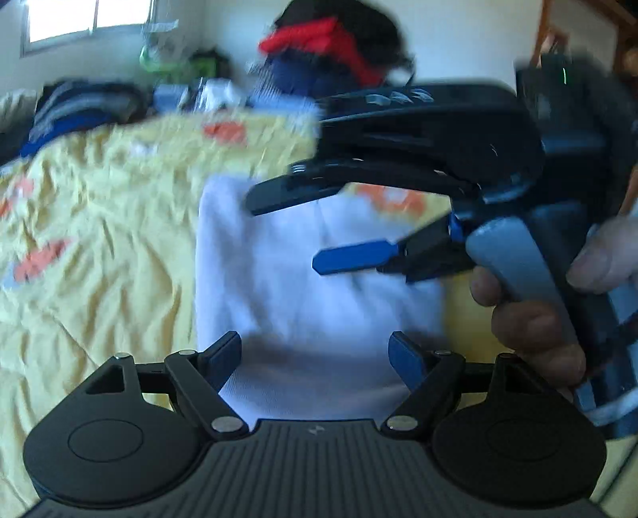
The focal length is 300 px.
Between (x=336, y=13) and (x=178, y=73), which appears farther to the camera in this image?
(x=178, y=73)

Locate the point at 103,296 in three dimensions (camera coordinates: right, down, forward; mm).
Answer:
(-167, 25, 191)

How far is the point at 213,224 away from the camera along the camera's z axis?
0.235 meters

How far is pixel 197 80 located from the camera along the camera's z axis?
68.38 inches

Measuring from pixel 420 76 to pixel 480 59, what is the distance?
1.519 feet

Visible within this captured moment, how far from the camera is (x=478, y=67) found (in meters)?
1.455

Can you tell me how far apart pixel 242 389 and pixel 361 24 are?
174.8 cm

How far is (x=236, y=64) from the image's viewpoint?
2.032 metres

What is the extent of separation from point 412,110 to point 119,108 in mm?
621

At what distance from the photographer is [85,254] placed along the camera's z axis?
0.219 metres

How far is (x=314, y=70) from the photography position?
1.244 metres

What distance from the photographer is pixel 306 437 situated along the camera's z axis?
5.6 centimetres

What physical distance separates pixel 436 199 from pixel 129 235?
0.383m

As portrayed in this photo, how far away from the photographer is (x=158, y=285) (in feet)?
0.694

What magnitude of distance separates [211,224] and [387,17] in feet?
6.112

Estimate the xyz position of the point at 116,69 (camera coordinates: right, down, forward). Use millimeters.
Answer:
(-1362, -1339, 1370)

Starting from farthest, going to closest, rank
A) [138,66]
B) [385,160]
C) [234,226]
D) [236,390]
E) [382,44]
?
[138,66] > [382,44] > [234,226] > [236,390] > [385,160]

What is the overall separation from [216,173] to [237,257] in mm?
191

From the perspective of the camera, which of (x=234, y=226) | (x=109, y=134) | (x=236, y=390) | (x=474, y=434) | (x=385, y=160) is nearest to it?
(x=474, y=434)

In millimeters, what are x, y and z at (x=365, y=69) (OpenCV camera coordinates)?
(272, -1057, 1348)

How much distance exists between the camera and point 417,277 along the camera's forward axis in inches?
7.14

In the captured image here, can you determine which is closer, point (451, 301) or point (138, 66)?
point (451, 301)

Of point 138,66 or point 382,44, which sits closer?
point 382,44
